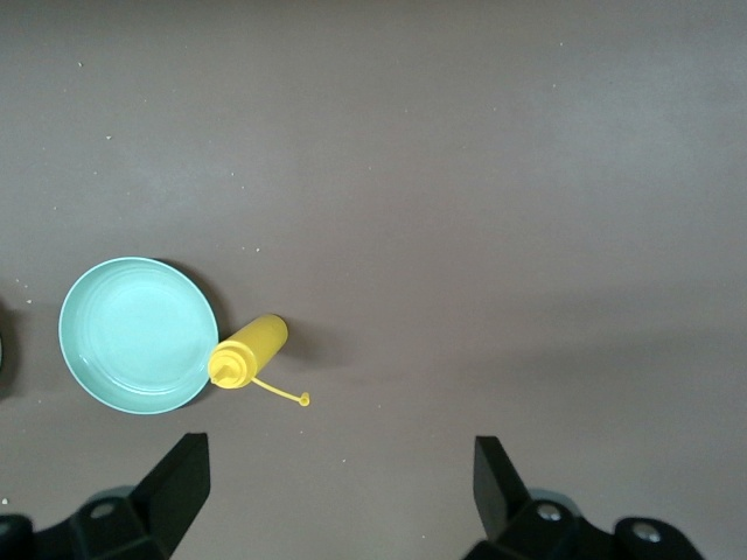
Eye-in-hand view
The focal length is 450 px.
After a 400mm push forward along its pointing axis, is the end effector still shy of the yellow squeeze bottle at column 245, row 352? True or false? false
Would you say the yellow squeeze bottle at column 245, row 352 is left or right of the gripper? For the yellow squeeze bottle at column 245, row 352, it's left.
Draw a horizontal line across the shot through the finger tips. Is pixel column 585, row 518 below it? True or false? True.
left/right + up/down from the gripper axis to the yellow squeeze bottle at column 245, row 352 Go 111mm to the left and 38mm down.
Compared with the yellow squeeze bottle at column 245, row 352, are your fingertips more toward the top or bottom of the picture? The fingertips are closer to the bottom edge than the yellow squeeze bottle at column 245, row 352.
